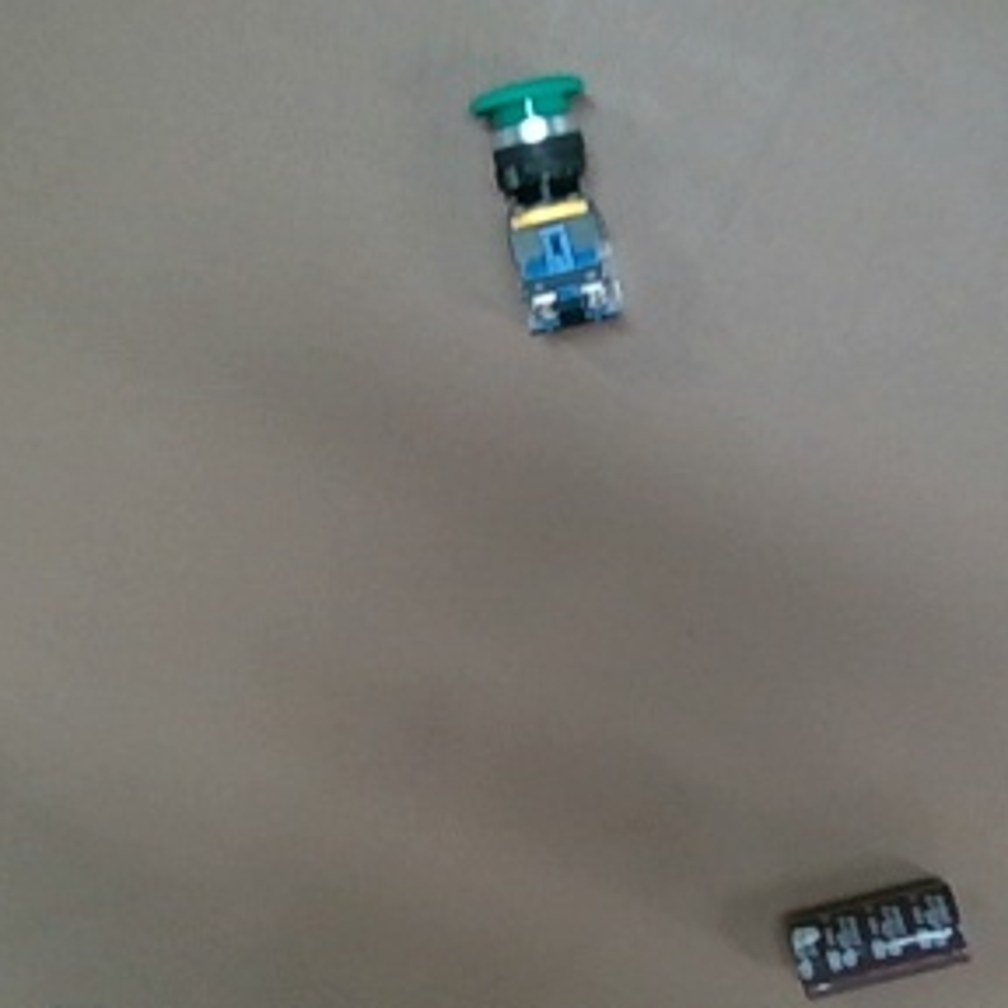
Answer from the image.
If the robot picked up the green cap at pixel (537, 99), would it need to carry it left or right to reach the small black rectangular component?
1: left
2: right

2

If someone slid the green cap at pixel (537, 99) over to the small black rectangular component, would it travel up or down in the frame?
1: up
2: down

2

Is the measured width of the small black rectangular component above 5 centimeters?
1: Yes
2: No

2

